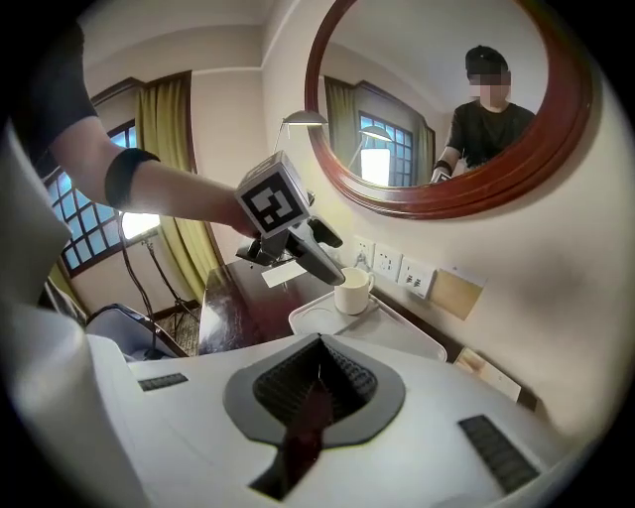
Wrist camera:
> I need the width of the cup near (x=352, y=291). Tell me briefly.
The estimated width of the cup near (x=352, y=291) is 8.3 cm.
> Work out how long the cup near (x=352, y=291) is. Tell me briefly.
At full length, the cup near (x=352, y=291) measures close to 11.6 cm.
